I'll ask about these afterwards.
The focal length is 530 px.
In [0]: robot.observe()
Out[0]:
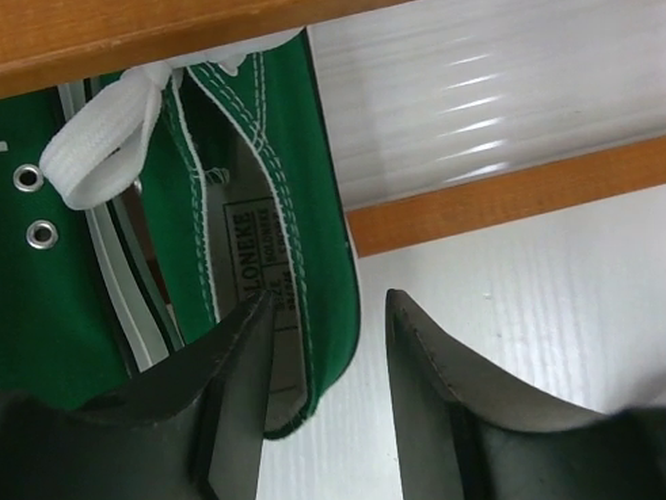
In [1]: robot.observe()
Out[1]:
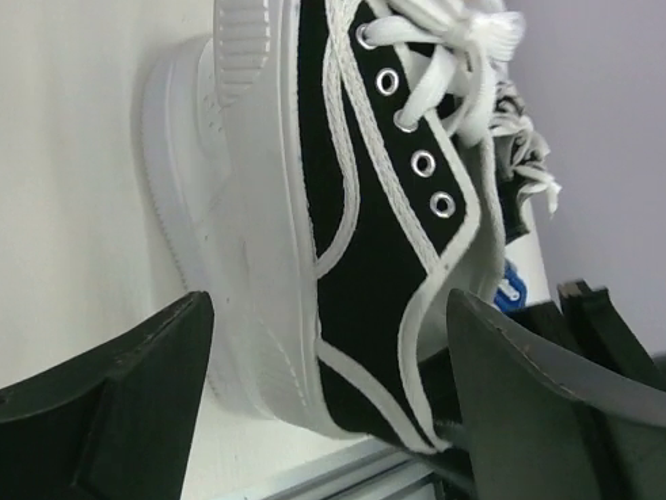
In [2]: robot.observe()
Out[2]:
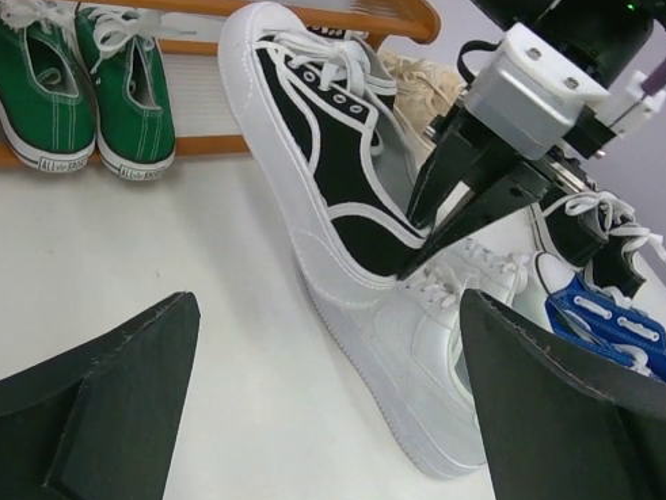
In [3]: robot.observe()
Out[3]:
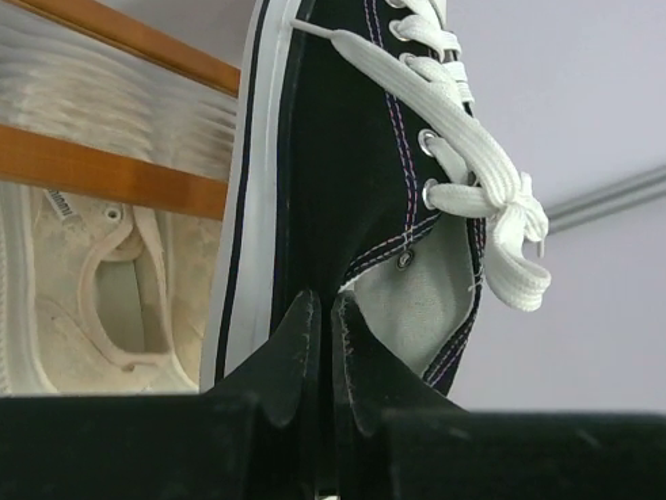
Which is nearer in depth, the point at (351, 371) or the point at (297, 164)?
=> the point at (351, 371)
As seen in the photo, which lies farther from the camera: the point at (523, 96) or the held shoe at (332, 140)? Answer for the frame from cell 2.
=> the held shoe at (332, 140)
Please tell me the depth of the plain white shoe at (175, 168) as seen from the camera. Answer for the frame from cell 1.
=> roughly 34.3 centimetres
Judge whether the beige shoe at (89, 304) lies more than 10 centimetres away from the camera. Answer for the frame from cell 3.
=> yes
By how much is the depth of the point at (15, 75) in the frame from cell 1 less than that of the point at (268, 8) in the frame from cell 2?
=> 6.8 centimetres
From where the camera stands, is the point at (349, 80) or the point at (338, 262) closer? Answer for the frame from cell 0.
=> the point at (338, 262)
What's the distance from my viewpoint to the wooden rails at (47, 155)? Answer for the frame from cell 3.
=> roughly 21.0 centimetres
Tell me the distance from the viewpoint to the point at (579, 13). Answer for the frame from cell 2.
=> roughly 29.3 centimetres
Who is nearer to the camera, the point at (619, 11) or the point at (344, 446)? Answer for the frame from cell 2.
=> the point at (619, 11)
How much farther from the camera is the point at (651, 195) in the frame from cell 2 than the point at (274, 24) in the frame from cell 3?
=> 70.3 centimetres
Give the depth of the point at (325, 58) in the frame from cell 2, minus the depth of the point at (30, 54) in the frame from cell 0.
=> 29.4 centimetres
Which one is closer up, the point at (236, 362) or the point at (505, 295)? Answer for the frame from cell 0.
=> the point at (236, 362)
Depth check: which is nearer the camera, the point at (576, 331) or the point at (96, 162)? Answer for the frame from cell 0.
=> the point at (96, 162)
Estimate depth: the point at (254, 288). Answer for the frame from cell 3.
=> roughly 14.8 centimetres
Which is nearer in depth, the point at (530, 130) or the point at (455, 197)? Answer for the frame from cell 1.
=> the point at (455, 197)
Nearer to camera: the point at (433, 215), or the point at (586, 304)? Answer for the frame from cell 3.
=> the point at (433, 215)
